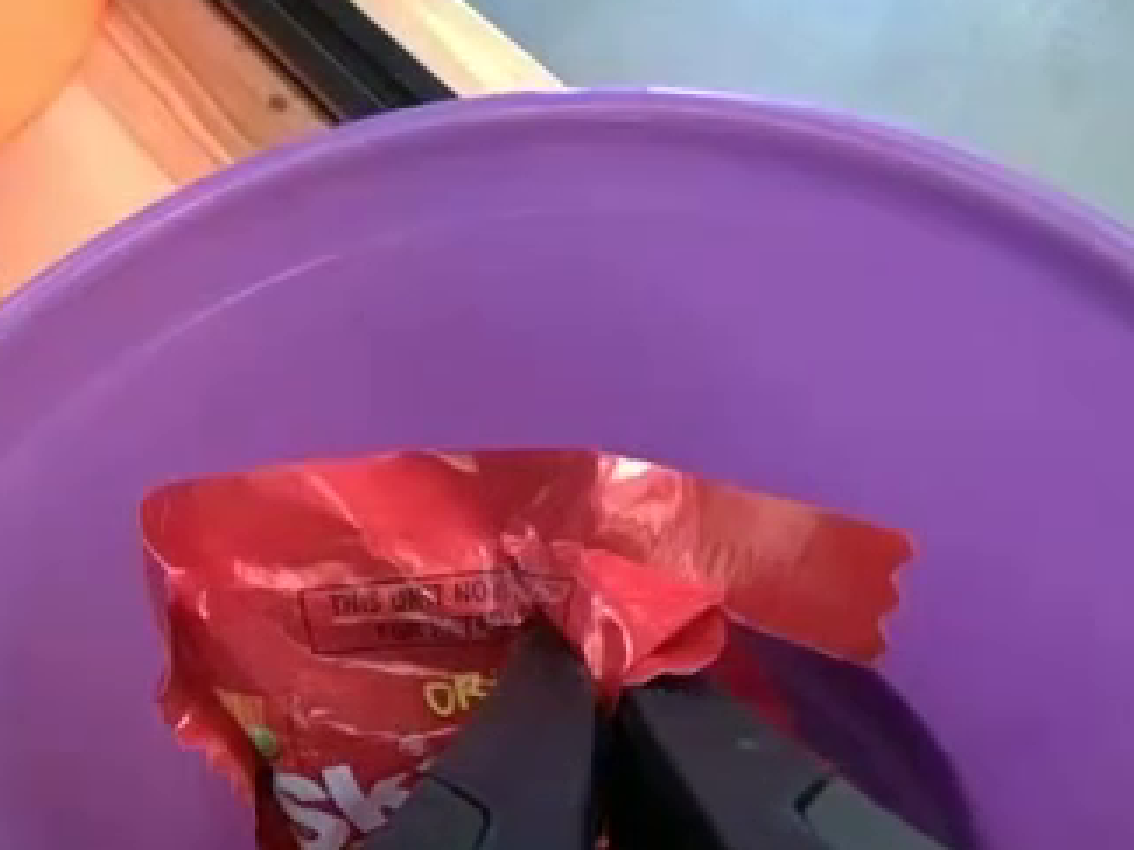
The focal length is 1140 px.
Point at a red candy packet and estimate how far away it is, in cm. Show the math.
Position in the image: (351, 571)
Opposite edges: (170, 717), (730, 486)
Apparent size = √((730 - 170)² + (717 - 486)²) = 606 px
Physical size ≈ 6.0 cm
Distance from the camera = focal length · physical size / apparent size = 1140 · 6.0 / 606 = 11.3 cm
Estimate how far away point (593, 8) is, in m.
1.418
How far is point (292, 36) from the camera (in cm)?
26.7
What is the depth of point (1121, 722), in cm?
11.1
